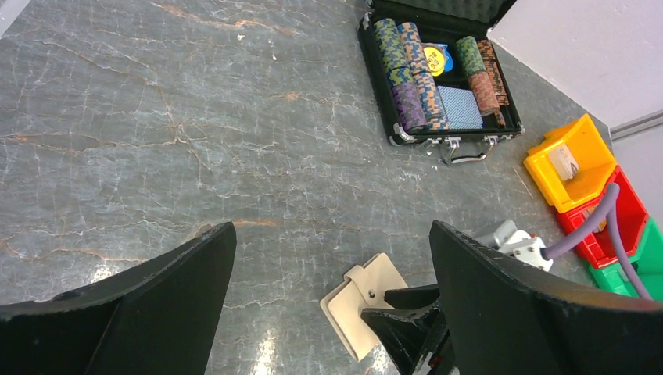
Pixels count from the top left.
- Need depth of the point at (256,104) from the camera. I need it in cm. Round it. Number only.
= 41
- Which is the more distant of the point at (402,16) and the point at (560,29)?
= point at (560,29)
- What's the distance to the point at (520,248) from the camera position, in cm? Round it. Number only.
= 24
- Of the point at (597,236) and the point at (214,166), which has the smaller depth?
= point at (214,166)
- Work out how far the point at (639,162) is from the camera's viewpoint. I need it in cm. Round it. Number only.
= 83
